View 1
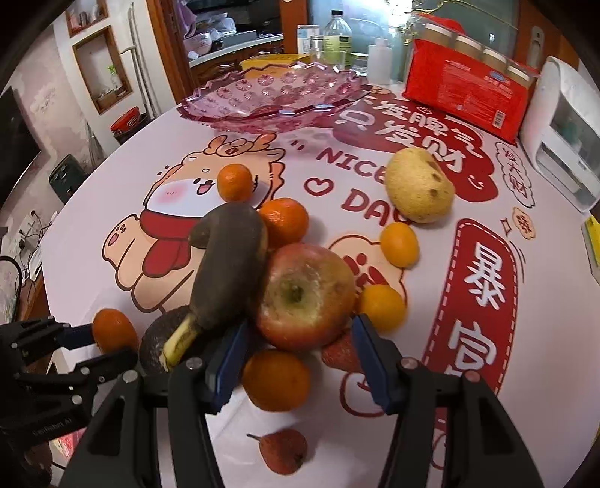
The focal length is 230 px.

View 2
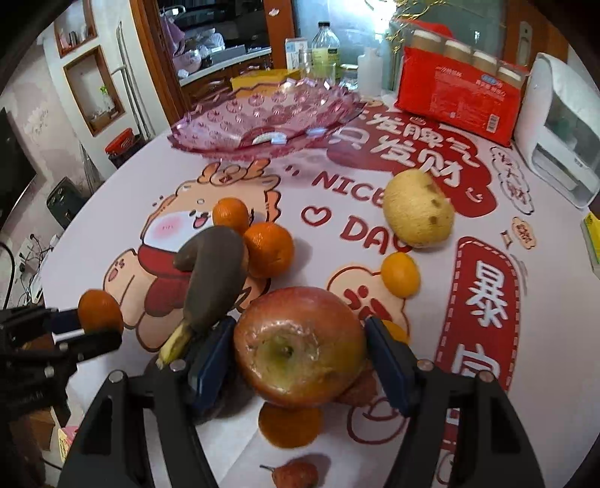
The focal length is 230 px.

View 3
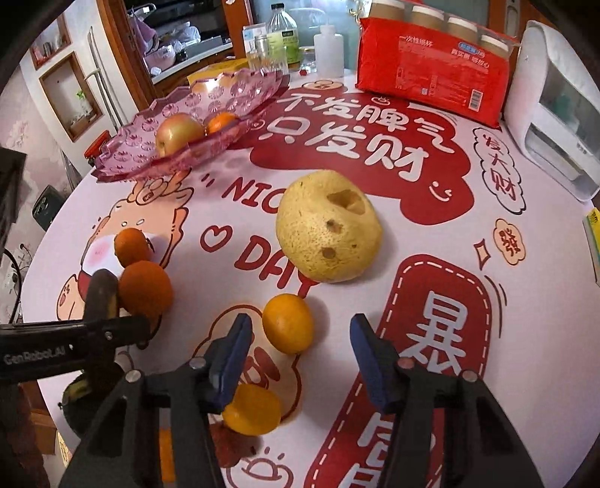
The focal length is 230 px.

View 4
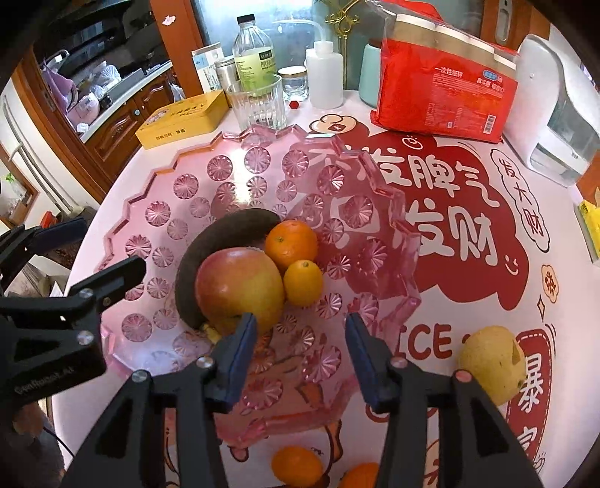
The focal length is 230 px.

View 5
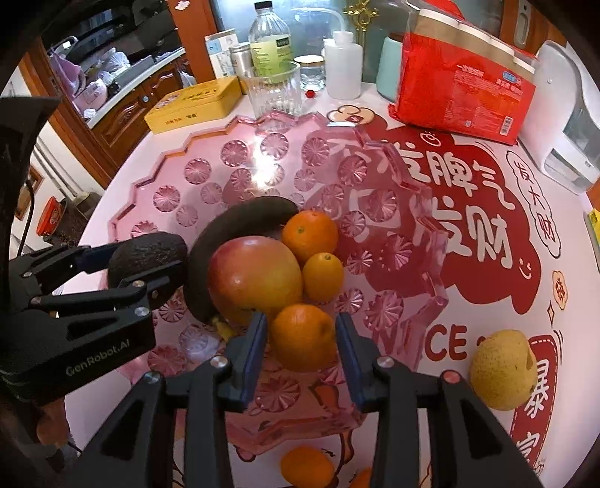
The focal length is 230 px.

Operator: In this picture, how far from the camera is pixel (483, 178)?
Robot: About 23.3 cm
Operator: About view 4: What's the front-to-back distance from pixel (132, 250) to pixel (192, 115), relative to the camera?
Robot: About 12.4 cm
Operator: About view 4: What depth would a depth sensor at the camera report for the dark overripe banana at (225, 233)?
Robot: About 20.4 cm
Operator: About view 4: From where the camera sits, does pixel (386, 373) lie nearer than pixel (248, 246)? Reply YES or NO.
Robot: YES
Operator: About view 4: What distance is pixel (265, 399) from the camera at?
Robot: About 12.0 cm
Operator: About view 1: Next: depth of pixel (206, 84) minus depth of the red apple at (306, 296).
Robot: About 17.1 cm
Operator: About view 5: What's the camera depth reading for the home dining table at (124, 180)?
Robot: About 30.0 cm
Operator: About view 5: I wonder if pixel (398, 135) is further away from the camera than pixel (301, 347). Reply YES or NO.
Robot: YES
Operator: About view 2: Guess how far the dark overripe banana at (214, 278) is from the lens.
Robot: About 12.1 cm
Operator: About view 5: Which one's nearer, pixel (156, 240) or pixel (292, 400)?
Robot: Pixel (292, 400)
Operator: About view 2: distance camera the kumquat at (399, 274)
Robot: About 16.4 cm
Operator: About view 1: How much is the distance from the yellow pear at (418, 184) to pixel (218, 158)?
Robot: About 24.1 cm
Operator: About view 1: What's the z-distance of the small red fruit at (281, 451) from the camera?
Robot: About 9.6 cm
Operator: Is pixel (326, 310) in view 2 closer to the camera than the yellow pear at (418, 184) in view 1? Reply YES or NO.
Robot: YES
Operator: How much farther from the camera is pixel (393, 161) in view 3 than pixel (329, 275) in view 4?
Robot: 3.1 cm
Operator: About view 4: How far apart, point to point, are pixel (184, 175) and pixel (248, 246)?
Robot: About 11.3 cm
